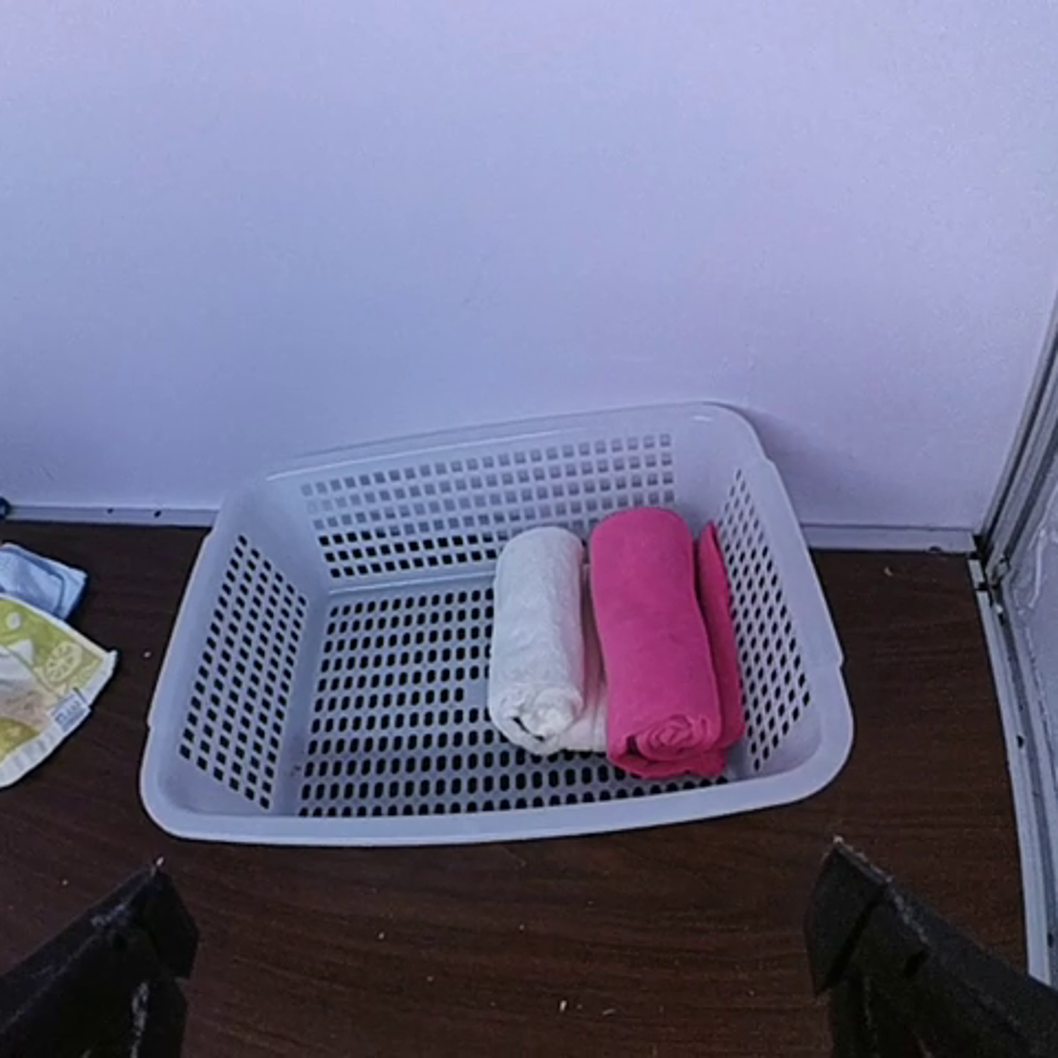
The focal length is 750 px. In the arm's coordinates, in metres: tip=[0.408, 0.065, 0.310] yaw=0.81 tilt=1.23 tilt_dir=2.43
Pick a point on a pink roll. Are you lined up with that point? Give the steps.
Pink roll: at (713, 583)
Going straight down, the gripper lands: below the image
Offset right in the image ≈ 0.091 m
Offset up in the image ≈ 0.261 m
Image right, in the arm's axes = (cos(yaw), sin(yaw)) = (cos(0.81), sin(0.81)) = (0.689, 0.724)
Image up, in the arm's axes = (-sin(yaw), cos(yaw)) = (-0.724, 0.689)
Move = offset right × image right + offset up × image up = 0.091 × (0.689, 0.724) + 0.261 × (-0.724, 0.689) = (-0.126, 0.246) m
Goal = tip + move = (0.408, 0.065) + (-0.126, 0.246) = (0.282, 0.311) m
Distance to move = √((-0.126)² + 0.246²) = 0.276 m
Lined up (within 0.02 m)? 0.276 ≥ 0.02, so no
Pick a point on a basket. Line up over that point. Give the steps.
Basket: at (316, 717)
Going straight down, the gripper lands: below the image
Offset right in the image ≈ -0.168 m
Offset up in the image ≈ 0.227 m
Image right, in the arm's axes = (cos(yaw), sin(yaw)) = (cos(0.81), sin(0.81)) = (0.689, 0.724)
Image up, in the arm's axes = (-sin(yaw), cos(yaw)) = (-0.724, 0.689)
Move = offset right × image right + offset up × image up = -0.168 × (0.689, 0.724) + 0.227 × (-0.724, 0.689) = (-0.280, 0.035) m
Goal = tip + move = (0.408, 0.065) + (-0.280, 0.035) = (0.128, 0.100) m
Distance to move = √((-0.280)² + 0.035²) = 0.282 m
Already lined up (within 0.02 m)? 0.282 ≥ 0.02, so no
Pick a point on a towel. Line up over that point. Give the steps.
Towel: at (664, 715)
Going straight down, the gripper lands: below the image
Offset right in the image ≈ 0.046 m
Offset up in the image ≈ 0.164 m
Image right, in the arm's axes = (cos(yaw), sin(yaw)) = (cos(0.81), sin(0.81)) = (0.689, 0.724)
Image up, in the arm's axes = (-sin(yaw), cos(yaw)) = (-0.724, 0.689)
Move = offset right × image right + offset up × image up = 0.046 × (0.689, 0.724) + 0.164 × (-0.724, 0.689) = (-0.087, 0.146) m
Goal = tip + move = (0.408, 0.065) + (-0.087, 0.146) = (0.321, 0.211) m
Distance to move = √((-0.087)² + 0.146²) = 0.170 m
Already lined up (within 0.02 m)? 0.170 ≥ 0.02, so no
